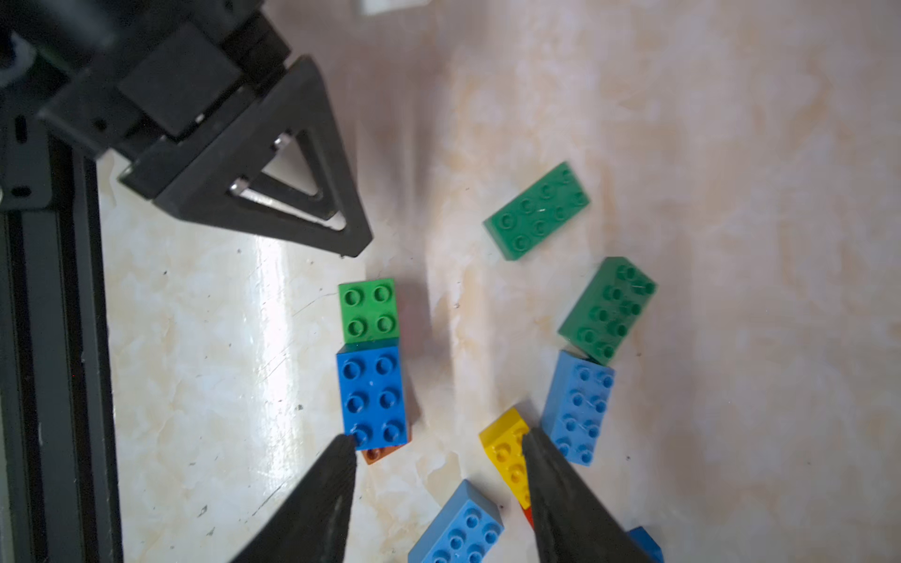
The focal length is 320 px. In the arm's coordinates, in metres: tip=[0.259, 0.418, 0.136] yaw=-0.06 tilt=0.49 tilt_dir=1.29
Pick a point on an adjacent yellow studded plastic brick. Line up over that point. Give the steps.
Adjacent yellow studded plastic brick: pixel (502, 440)
Going straight down, the gripper lands at: (422, 354)
Gap right in the picture ≈ 0.053 m
Gap up in the picture ≈ -0.050 m
Picture right, in the arm's axes = (cos(yaw), sin(yaw)) = (cos(-0.06), sin(-0.06)) = (0.998, -0.060)
Picture up, in the arm's axes = (-sin(yaw), cos(yaw)) = (0.060, 0.998)
Move = gap right × picture right + gap up × picture up = 0.053 × (0.998, -0.060) + (-0.050) × (0.060, 0.998) = (0.050, -0.053) m
New position = tip + move = (0.259, 0.418) + (0.050, -0.053) = (0.309, 0.365) m
Length of the move = √(0.050² + (-0.053)²) = 0.073 m
Lined up before moving (within 0.02 m)? 0.073 ≥ 0.02, so no
